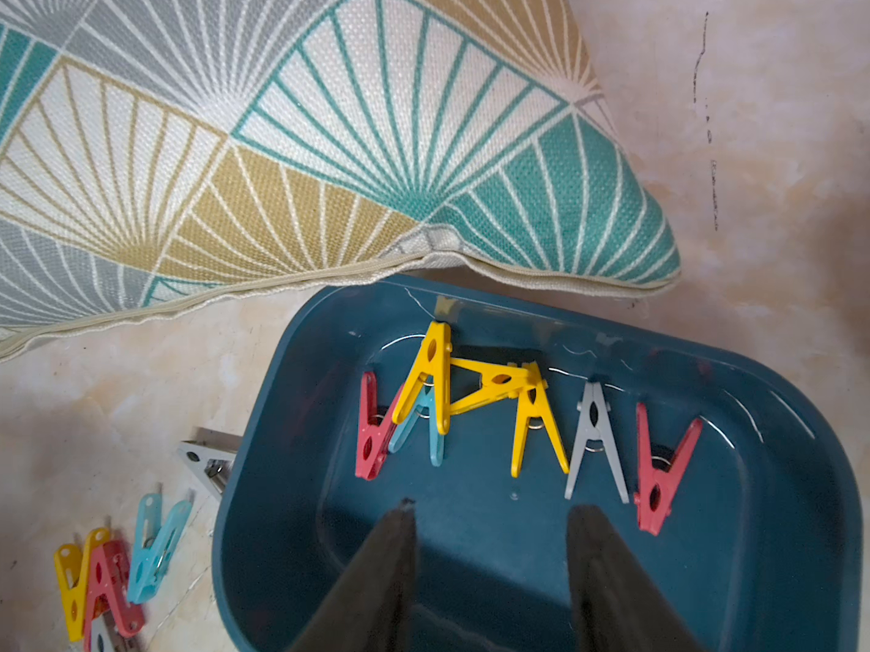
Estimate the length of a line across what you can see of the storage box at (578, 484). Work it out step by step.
Real size ≈ 25.2 cm
Edge pixels: (233, 471), (858, 495)
Size in the image = √((858 - 233)² + (495 - 471)²) = 625 px
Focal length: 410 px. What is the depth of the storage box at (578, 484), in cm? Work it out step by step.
Distance from the camera = focal length × real size / size in the image = 410 × 25.2 / 625 = 16.5 cm
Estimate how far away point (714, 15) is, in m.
0.275
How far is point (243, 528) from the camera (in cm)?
19.6
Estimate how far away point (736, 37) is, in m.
0.267
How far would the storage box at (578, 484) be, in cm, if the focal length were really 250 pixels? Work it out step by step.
Distance from the camera = focal length × real size / size in the image = 250 × 25.2 / 625 = 10.1 cm
